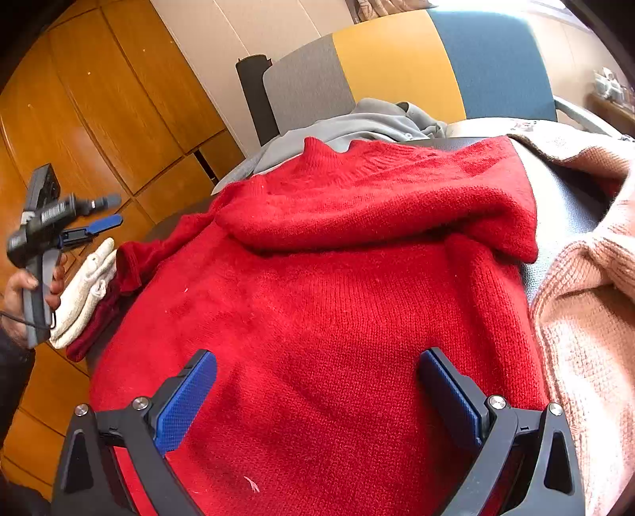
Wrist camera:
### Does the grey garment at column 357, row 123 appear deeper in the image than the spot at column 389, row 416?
yep

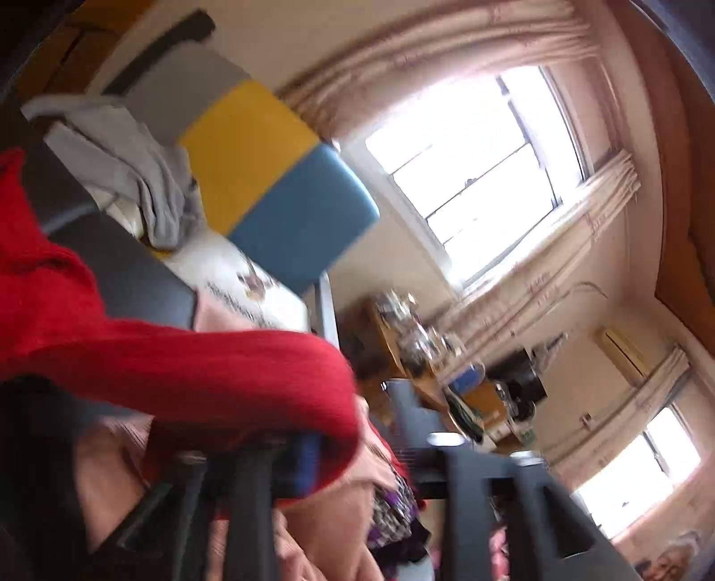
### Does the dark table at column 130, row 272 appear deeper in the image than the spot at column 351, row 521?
yep

